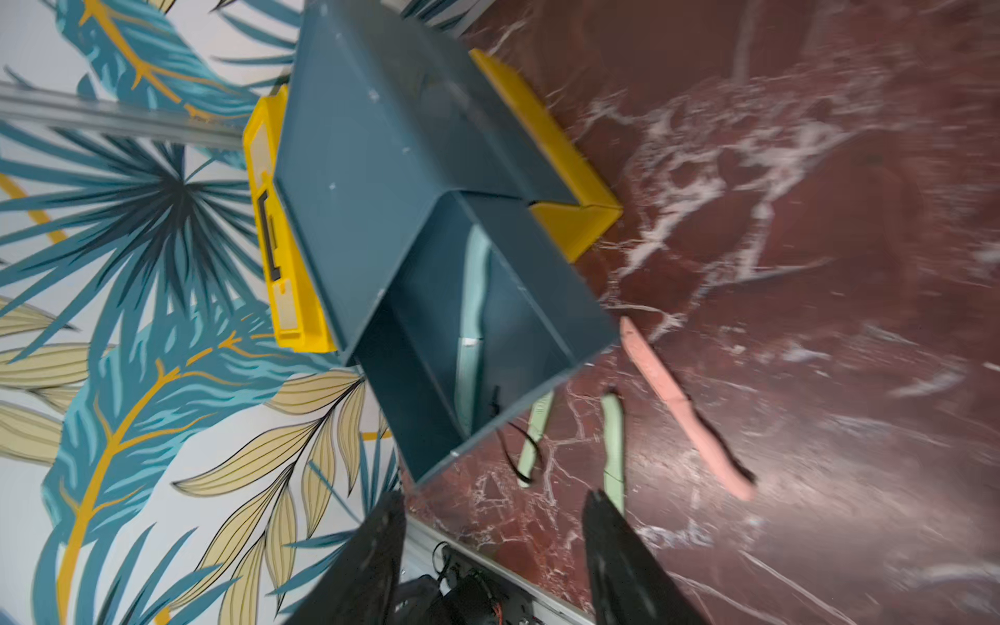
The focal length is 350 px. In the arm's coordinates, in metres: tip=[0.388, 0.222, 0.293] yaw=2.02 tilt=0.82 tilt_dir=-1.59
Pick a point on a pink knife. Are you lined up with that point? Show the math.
Pink knife: pixel (640, 352)
Spot straight below the gripper: (724, 340)
Error right in the image ≈ -0.066 m
Error up in the image ≈ -0.020 m
Image right, in the arm's axes = (cos(yaw), sin(yaw)) = (cos(2.02), sin(2.02)) = (-0.434, 0.901)
Image up, in the arm's axes = (-sin(yaw), cos(yaw)) = (-0.901, -0.434)
Move = error right × image right + error up × image up = -0.066 × (-0.434, 0.901) + (-0.020) × (-0.901, -0.434) = (0.047, -0.051) m
Target = tip + move = (0.388, 0.222) + (0.047, -0.051) = (0.435, 0.171) m
Distance to move = √(0.047² + (-0.051)²) = 0.069 m
Lined up (within 0.02 m)? 0.069 ≥ 0.02, so no
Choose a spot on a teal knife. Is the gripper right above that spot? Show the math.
Teal knife: pixel (466, 352)
Spot straight below the gripper: (724, 340)
Error right in the image ≈ -0.144 m
Error up in the image ≈ -0.007 m
Image right, in the arm's axes = (cos(yaw), sin(yaw)) = (cos(2.02), sin(2.02)) = (-0.434, 0.901)
Image up, in the arm's axes = (-sin(yaw), cos(yaw)) = (-0.901, -0.434)
Move = error right × image right + error up × image up = -0.144 × (-0.434, 0.901) + (-0.007) × (-0.901, -0.434) = (0.069, -0.127) m
Target = tip + move = (0.388, 0.222) + (0.069, -0.127) = (0.457, 0.095) m
Distance to move = √(0.069² + (-0.127)²) = 0.145 m
Lined up (within 0.02 m)? 0.145 ≥ 0.02, so no
